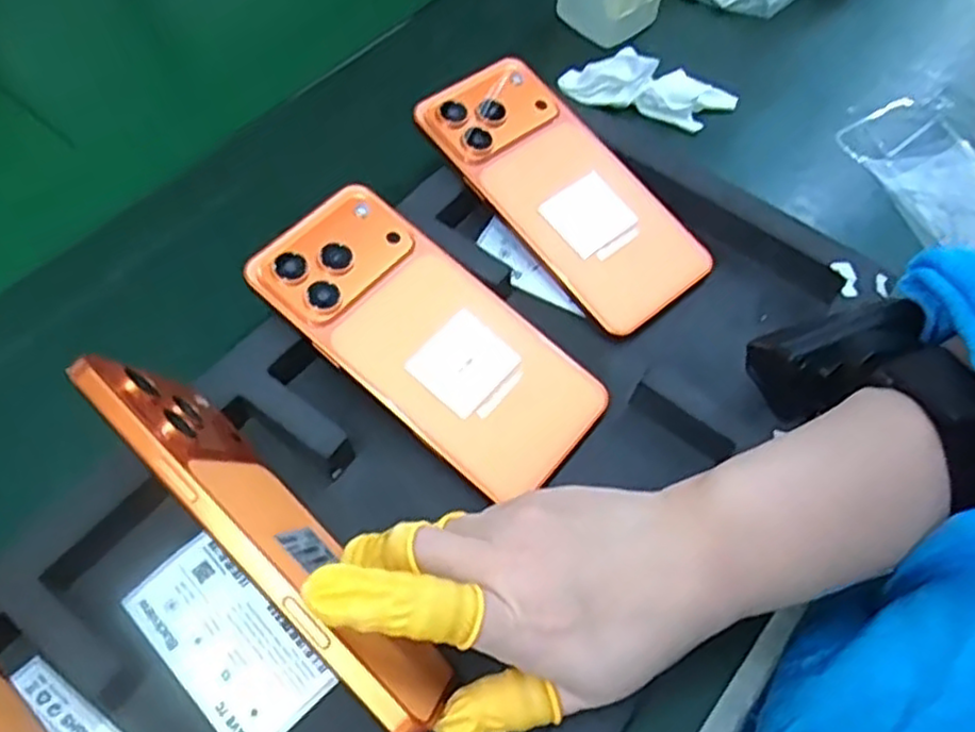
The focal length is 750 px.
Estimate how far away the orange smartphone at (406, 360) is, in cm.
33.7
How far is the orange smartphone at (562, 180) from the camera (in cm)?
38.4
